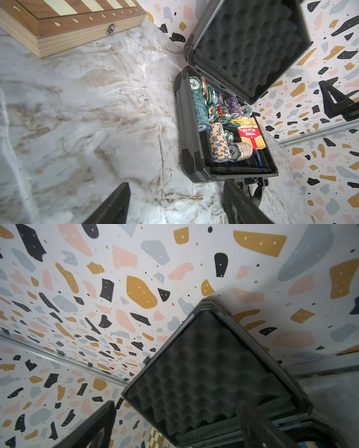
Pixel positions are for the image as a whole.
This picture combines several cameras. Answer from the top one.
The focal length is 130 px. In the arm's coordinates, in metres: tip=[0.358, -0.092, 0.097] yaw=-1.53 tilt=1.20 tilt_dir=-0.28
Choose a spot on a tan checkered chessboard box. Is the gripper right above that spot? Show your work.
Tan checkered chessboard box: at (67, 25)
Where the gripper would land: (132, 197)
Offset right in the image: about -0.132 m
Offset up in the image: about 0.164 m
Image right, in the arm's axes = (cos(yaw), sin(yaw)) = (cos(-1.53), sin(-1.53)) = (0.041, -0.999)
Image up, in the arm's axes = (-sin(yaw), cos(yaw)) = (0.999, 0.041)
Move = offset right * image right + offset up * image up = -0.132 * (0.041, -0.999) + 0.164 * (0.999, 0.041) = (0.158, 0.139) m
Goal = tip + move = (0.358, -0.092) + (0.158, 0.139) = (0.516, 0.047) m
Distance to move = sqrt(0.158^2 + 0.139^2) = 0.210 m
Lined up (within 0.02 m)? 0.210 >= 0.02, so no
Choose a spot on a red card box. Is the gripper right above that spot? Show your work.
Red card box: at (251, 135)
Where the gripper would land: (132, 197)
Offset right in the image: about 0.292 m
Offset up in the image: about 0.151 m
Image right, in the arm's axes = (cos(yaw), sin(yaw)) = (cos(-1.53), sin(-1.53)) = (0.041, -0.999)
Image up, in the arm's axes = (-sin(yaw), cos(yaw)) = (0.999, 0.041)
Move = offset right * image right + offset up * image up = 0.292 * (0.041, -0.999) + 0.151 * (0.999, 0.041) = (0.163, -0.286) m
Goal = tip + move = (0.358, -0.092) + (0.163, -0.286) = (0.521, -0.378) m
Distance to move = sqrt(0.163^2 + (-0.286)^2) = 0.329 m
Lined up (within 0.02 m)? 0.329 >= 0.02, so no
